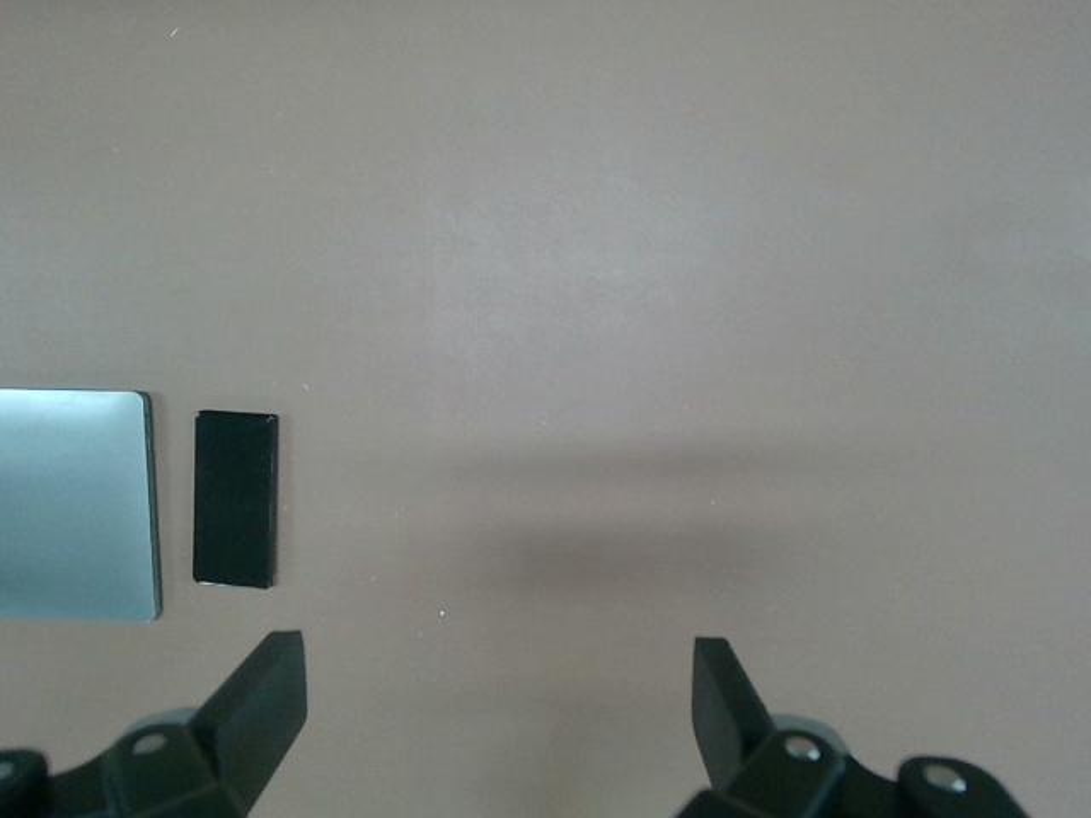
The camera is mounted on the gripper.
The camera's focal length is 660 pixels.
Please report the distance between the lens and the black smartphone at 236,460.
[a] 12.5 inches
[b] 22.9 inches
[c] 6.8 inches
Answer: [b] 22.9 inches
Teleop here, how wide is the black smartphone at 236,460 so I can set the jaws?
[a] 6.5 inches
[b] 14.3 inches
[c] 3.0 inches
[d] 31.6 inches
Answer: [c] 3.0 inches
